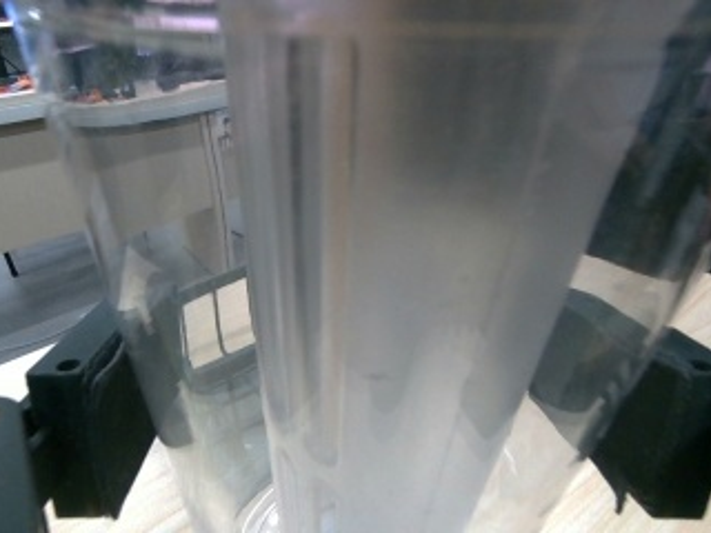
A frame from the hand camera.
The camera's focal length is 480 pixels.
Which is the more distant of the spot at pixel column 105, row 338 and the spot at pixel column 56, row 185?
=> spot at pixel column 56, row 185
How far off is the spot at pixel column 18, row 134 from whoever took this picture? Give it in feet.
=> 4.0
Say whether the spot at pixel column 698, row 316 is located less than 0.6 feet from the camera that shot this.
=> no
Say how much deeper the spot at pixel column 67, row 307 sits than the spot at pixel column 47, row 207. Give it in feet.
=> 1.0
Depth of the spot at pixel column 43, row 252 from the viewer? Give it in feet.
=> 6.6
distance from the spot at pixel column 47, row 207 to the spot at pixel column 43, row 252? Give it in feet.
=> 2.8
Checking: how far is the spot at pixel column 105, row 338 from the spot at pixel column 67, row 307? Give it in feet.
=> 6.0
